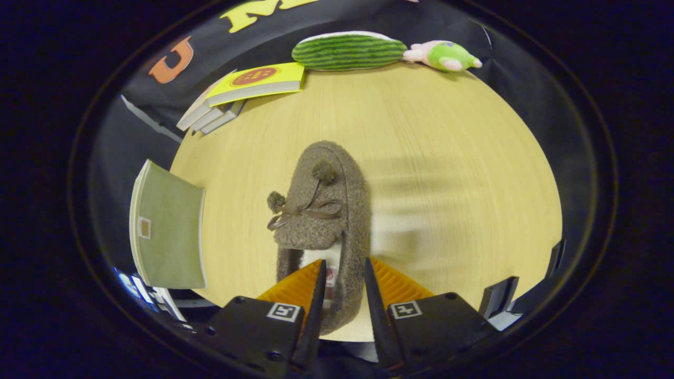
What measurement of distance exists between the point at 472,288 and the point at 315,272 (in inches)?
8.30

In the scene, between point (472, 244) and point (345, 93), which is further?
point (345, 93)

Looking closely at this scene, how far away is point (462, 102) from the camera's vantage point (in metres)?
0.233

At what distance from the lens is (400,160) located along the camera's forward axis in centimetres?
22.8

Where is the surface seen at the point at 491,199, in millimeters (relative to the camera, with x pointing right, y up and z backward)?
(210, -5, -178)

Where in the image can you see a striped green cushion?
(347, 51)

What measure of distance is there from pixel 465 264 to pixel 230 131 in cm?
59.2

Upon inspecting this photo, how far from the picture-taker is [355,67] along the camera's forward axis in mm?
304

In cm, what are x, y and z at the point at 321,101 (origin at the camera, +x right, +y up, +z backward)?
(-4.5, 22.8, -31.0)

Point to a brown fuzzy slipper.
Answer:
(321, 210)

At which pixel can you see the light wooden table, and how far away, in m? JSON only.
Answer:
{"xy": [447, 131], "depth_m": 0.223}

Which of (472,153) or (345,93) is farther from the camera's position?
(345,93)

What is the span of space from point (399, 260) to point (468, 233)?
101 mm

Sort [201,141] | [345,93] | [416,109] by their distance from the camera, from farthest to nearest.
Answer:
[201,141] → [345,93] → [416,109]

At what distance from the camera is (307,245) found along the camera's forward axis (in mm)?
139

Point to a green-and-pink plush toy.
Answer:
(447, 55)

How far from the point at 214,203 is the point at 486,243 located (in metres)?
0.490

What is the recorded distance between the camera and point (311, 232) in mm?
144

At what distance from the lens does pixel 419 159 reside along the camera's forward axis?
22.2 centimetres

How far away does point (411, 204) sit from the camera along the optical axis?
0.207 metres

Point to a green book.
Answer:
(168, 227)

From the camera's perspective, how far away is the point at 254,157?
0.304 m
